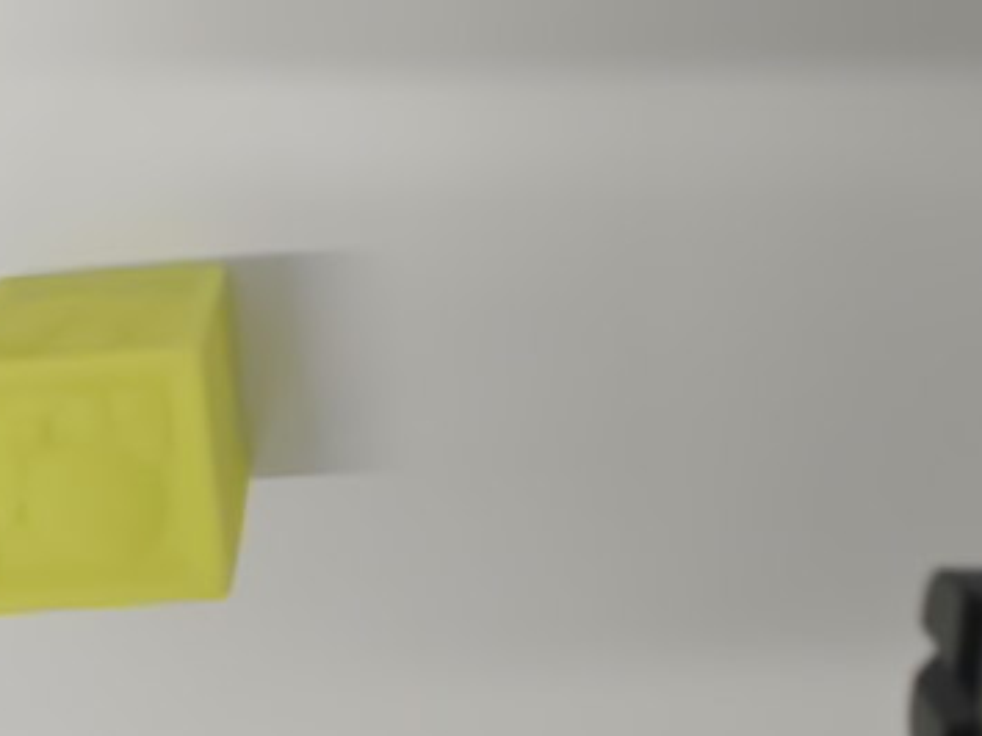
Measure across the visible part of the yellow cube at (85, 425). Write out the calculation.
Physical size: about 7.2 cm
Opposite edges: (73, 276), (100, 604)
Size in the image = sqrt((100 - 73)^2 + (604 - 276)^2) = 329 px
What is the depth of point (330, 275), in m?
0.317
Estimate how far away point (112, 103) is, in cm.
30.6
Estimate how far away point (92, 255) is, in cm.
31.6
